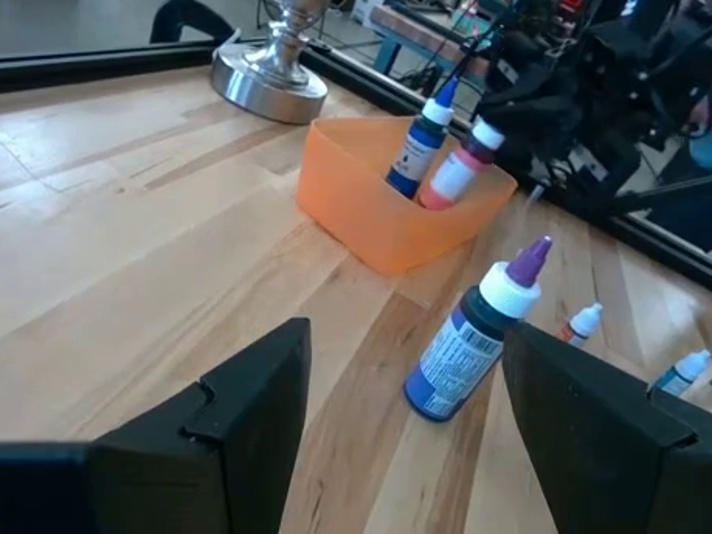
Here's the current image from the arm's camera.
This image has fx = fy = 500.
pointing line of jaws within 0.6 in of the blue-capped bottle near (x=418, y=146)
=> No
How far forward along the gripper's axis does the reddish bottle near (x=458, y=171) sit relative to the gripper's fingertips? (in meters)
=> 0.359
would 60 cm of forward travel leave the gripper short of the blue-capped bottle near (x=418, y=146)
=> No
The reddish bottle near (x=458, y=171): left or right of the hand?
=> right
